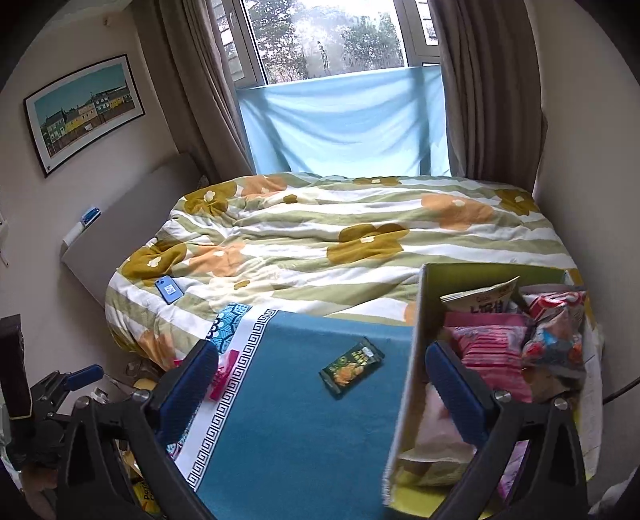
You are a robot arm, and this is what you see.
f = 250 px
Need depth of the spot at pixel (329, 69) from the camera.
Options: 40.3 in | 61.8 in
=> 40.3 in
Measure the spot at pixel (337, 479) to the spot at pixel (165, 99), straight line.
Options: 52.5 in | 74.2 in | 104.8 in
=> 74.2 in
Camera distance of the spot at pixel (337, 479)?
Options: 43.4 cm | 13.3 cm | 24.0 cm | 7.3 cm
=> 24.0 cm
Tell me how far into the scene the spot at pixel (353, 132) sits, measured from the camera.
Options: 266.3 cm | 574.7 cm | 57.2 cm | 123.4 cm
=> 123.4 cm
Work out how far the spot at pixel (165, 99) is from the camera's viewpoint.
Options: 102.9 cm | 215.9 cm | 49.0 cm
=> 102.9 cm
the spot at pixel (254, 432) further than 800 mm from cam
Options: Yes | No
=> No
